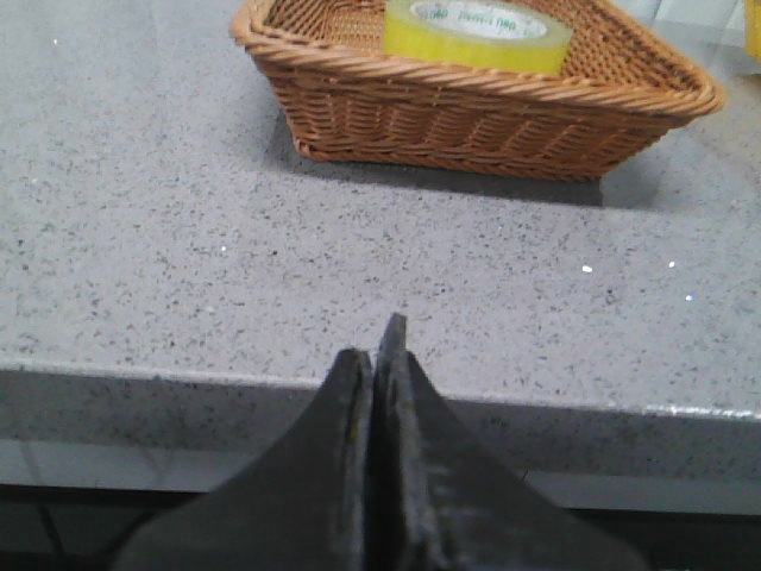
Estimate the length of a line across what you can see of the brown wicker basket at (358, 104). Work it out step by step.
Physical span ≈ 21.6 cm
Opposite edges: (274, 89), (722, 89)
Apparent span = 722 − 274 = 448 px
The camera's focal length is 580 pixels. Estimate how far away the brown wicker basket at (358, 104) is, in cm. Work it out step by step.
Depth = focal length × physical span / apparent span = 580 × 21.6 / 448 = 28.0 cm
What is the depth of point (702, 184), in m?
0.349
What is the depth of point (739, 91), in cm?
51.7
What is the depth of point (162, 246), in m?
0.240
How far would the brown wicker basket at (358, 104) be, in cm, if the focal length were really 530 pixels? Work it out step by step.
Depth = focal length × physical span / apparent span = 530 × 21.6 / 448 = 25.6 cm
